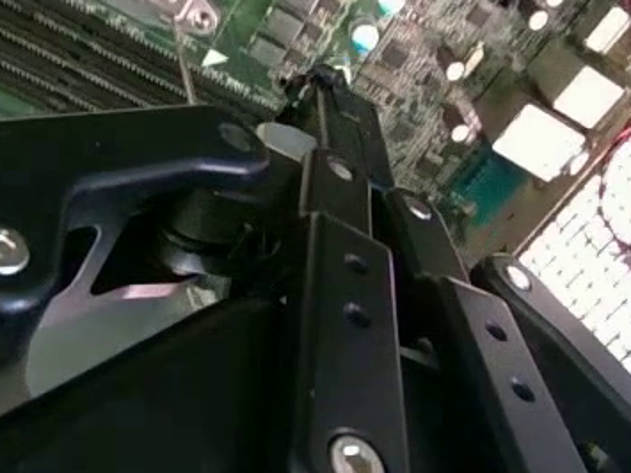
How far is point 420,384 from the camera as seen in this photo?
0.091 metres

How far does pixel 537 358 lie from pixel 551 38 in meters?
0.142

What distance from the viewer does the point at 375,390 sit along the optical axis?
0.075 meters

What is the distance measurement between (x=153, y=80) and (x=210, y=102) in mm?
20

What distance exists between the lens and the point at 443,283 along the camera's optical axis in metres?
0.103

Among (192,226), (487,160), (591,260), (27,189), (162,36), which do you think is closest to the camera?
(27,189)

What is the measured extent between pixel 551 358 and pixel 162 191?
0.063 metres

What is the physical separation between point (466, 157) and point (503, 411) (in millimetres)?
173

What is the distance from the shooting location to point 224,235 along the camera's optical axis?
111 millimetres

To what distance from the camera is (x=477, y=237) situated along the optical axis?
9.63 inches

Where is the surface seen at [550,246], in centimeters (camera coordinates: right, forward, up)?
(6.9, 21.2, -0.3)

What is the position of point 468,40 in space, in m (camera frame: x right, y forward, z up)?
(0.048, 0.220, 0.062)

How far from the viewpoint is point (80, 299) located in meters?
0.097

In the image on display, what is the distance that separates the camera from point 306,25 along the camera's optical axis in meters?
0.215

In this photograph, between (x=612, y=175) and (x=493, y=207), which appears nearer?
(x=612, y=175)

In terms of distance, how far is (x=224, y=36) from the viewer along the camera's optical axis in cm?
21.7

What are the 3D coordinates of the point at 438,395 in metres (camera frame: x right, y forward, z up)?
(0.015, 0.091, -0.020)

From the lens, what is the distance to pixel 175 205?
106 millimetres

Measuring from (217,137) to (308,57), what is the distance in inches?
4.81

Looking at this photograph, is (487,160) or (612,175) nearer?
(612,175)

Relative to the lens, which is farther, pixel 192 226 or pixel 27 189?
pixel 192 226

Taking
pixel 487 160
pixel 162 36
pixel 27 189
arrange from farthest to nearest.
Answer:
1. pixel 487 160
2. pixel 162 36
3. pixel 27 189

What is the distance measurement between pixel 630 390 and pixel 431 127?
147 mm
